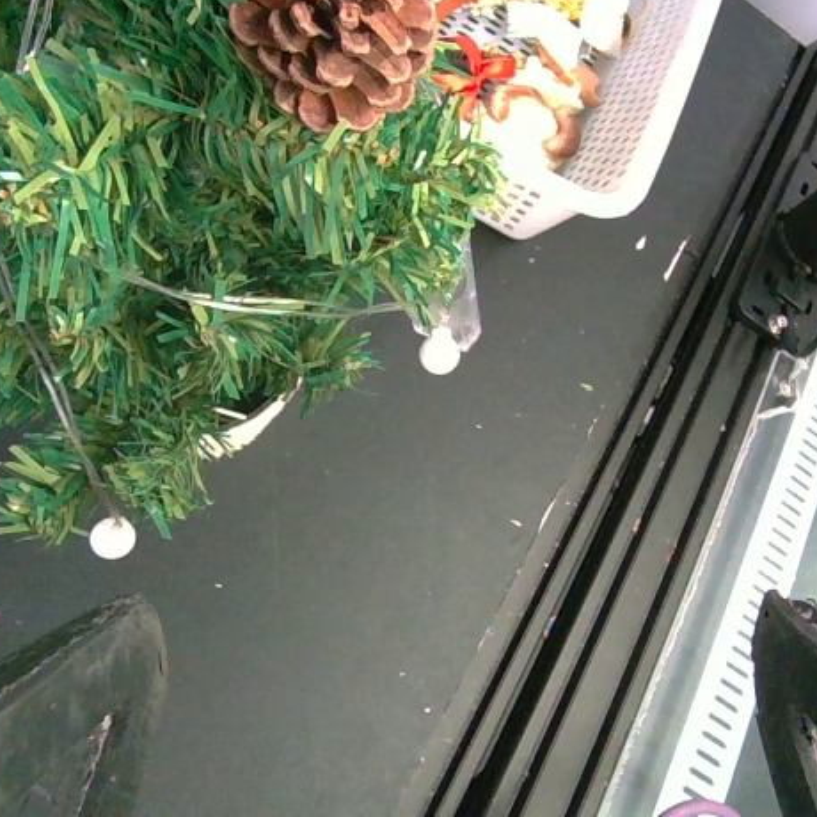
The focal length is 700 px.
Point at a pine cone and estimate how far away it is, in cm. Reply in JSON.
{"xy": [340, 36], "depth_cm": 13.5}
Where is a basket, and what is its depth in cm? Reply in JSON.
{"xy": [608, 185], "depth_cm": 41.5}
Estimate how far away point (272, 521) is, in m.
0.374
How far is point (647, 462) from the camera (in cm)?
46.0
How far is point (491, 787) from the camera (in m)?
0.366
